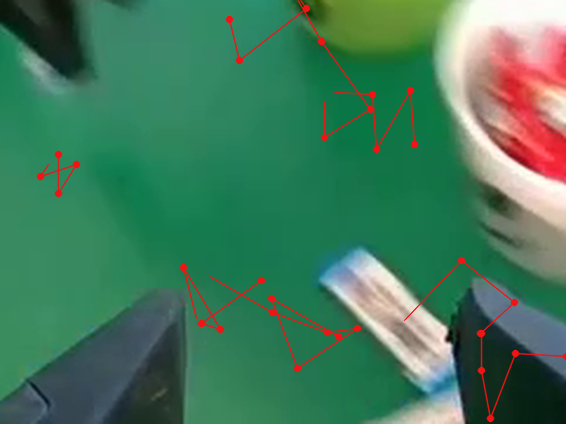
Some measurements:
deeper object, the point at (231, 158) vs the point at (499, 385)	the point at (231, 158)
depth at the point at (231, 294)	434 mm
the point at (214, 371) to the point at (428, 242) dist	139 mm
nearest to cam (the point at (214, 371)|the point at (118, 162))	the point at (214, 371)
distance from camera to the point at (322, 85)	498 mm
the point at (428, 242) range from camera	434 mm
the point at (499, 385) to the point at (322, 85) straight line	421 mm
